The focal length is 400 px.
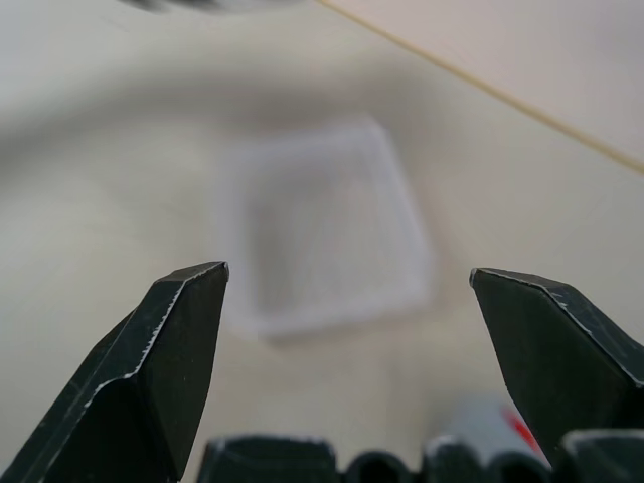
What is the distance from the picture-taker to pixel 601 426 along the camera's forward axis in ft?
0.202

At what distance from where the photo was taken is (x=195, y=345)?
3.04 inches

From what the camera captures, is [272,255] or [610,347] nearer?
[610,347]

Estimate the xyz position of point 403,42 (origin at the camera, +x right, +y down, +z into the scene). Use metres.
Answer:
(0.073, -0.168, 0.333)

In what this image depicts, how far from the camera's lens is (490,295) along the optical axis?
94 mm

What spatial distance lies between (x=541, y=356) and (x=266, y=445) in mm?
54

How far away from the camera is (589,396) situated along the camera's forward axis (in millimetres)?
63

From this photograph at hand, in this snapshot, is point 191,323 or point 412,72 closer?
point 191,323

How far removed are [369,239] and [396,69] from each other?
0.159m

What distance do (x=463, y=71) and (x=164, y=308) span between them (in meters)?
0.313

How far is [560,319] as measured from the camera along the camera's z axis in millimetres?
69

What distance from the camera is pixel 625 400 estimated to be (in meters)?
0.058

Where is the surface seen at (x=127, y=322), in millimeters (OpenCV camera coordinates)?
(-32, 14, 65)

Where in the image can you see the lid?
(487, 428)

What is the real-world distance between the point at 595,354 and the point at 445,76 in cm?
29.0

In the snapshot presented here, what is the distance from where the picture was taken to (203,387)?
0.268 feet

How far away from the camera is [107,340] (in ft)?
0.205
